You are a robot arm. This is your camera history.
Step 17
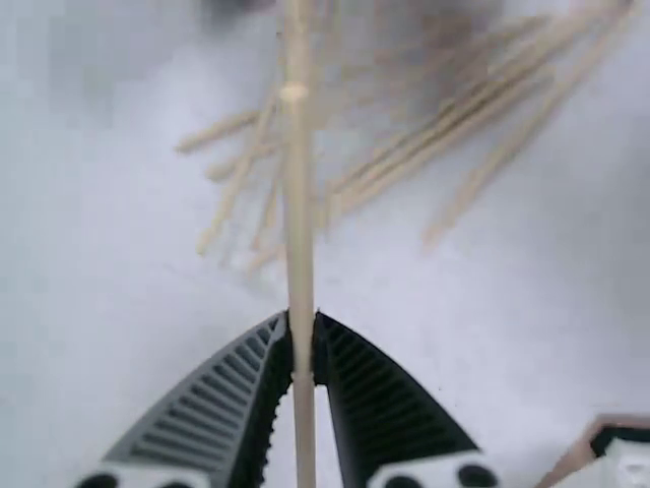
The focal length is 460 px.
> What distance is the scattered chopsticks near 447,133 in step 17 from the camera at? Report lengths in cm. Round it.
23
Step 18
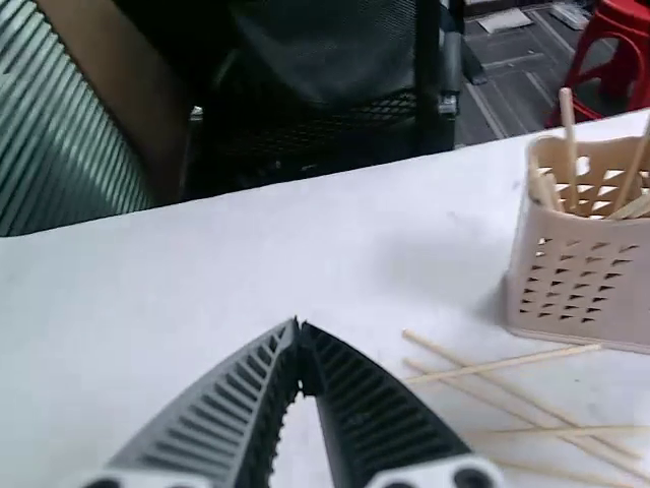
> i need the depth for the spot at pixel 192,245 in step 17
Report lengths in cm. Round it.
28
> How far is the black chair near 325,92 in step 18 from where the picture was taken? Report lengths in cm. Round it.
76
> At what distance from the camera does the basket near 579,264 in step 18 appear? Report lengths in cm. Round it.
30
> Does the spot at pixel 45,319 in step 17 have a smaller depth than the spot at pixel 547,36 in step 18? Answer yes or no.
yes
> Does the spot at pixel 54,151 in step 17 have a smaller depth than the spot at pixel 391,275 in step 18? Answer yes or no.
yes
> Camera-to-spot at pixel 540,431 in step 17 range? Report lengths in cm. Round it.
25
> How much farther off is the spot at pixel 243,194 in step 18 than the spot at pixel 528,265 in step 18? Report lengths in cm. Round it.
23
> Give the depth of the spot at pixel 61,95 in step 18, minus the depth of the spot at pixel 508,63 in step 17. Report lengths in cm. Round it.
63
